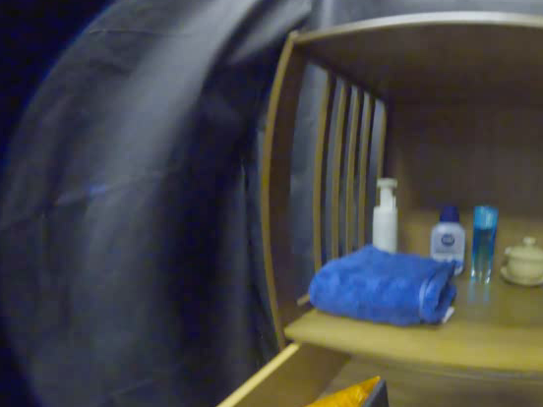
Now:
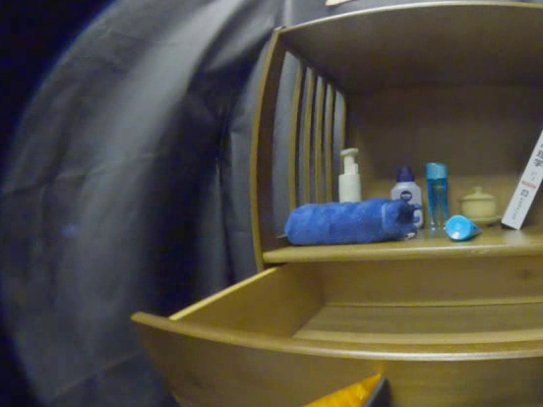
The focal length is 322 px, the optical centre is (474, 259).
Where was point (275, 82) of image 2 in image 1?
[292, 110]
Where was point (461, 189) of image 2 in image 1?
[510, 235]
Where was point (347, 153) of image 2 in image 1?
[384, 185]
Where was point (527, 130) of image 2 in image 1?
out of view
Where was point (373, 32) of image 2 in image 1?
[423, 46]
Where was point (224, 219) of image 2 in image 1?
[248, 228]
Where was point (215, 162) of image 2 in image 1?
[239, 165]
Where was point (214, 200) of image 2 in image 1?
[237, 207]
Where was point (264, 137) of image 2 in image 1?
[276, 193]
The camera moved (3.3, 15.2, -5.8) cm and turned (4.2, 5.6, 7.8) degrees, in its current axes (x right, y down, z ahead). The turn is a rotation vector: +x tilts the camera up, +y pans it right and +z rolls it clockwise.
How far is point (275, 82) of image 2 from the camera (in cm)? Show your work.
Same point in image 1: (292, 110)
Lens distortion: too large to triangulate
Estimated depth: about 31.3 cm
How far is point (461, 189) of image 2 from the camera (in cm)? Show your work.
Same point in image 1: (510, 235)
Lens distortion: too large to triangulate
Estimated depth: about 68.1 cm
